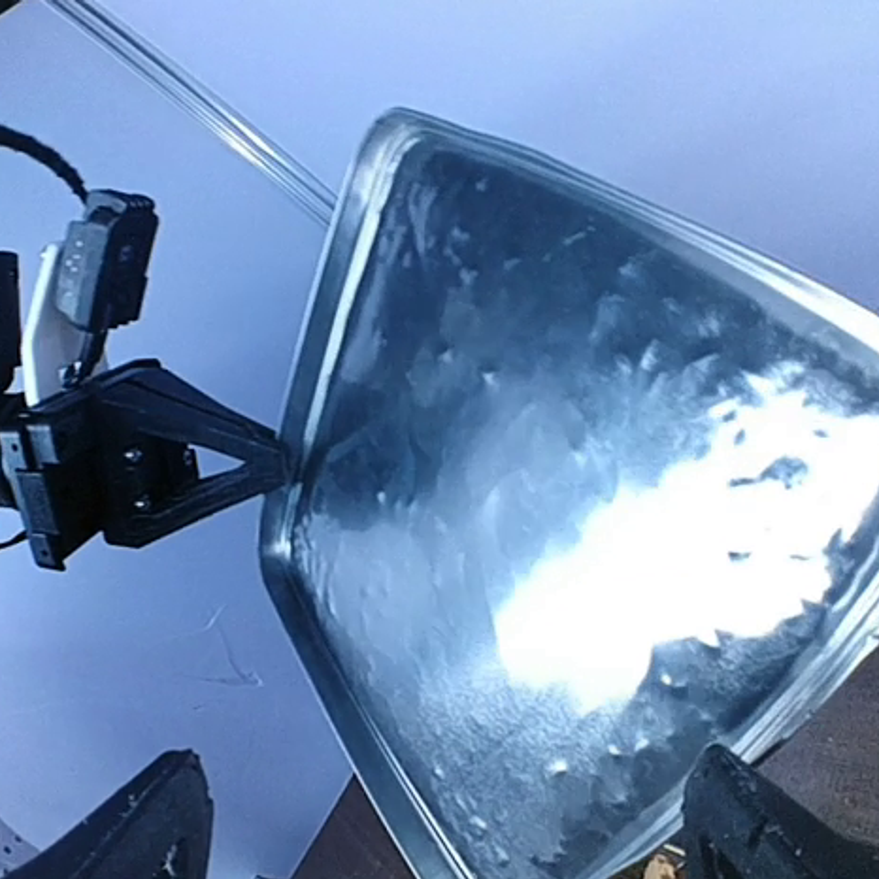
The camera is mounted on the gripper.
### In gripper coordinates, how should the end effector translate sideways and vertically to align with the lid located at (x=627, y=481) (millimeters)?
Move the gripper 38 mm to the right and 30 mm up.

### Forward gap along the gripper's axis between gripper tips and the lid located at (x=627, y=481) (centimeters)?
Approximately 5.2 cm.

